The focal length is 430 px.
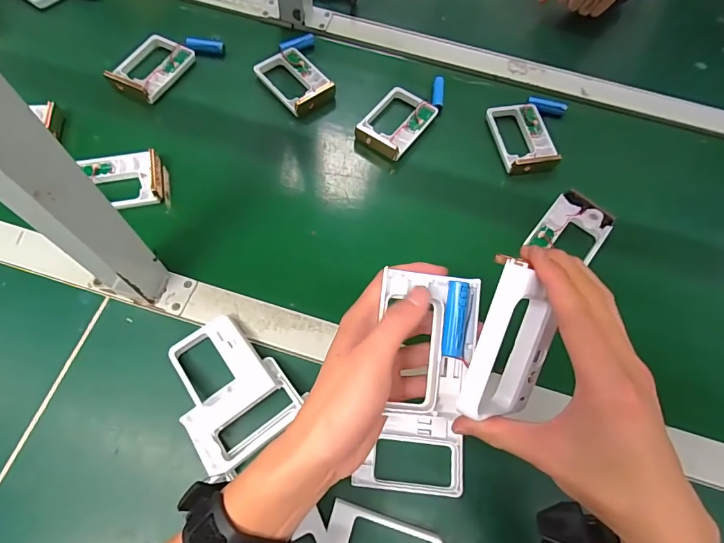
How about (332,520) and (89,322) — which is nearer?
(332,520)

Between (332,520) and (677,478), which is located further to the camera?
(332,520)

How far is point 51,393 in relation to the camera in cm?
38.8

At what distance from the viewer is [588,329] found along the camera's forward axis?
8.43 inches

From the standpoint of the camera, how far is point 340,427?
23.3cm

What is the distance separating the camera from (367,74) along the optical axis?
595 mm

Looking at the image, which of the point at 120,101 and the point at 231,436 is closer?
the point at 231,436

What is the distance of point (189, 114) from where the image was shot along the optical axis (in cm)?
54.4

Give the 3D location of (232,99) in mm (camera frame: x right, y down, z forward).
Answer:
(-170, -225, 559)

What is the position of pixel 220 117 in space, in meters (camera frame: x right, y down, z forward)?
(-0.181, -0.196, 0.544)

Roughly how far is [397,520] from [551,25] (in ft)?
2.39

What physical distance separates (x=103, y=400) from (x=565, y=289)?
40.2cm

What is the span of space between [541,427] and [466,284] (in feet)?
0.31

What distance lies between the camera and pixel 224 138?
530mm

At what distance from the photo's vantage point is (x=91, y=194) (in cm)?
29.7

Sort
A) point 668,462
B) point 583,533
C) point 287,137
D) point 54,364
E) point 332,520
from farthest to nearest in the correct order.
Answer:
point 287,137
point 54,364
point 332,520
point 583,533
point 668,462

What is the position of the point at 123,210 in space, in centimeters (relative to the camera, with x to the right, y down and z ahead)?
(-25.4, -6.5, 45.4)

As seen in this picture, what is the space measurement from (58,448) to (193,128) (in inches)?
14.79

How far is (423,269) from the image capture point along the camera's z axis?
296 mm

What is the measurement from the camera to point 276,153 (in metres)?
0.52

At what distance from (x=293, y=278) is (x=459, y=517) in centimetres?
27.0

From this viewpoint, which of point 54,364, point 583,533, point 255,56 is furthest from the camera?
point 255,56

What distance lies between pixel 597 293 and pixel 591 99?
0.47 m
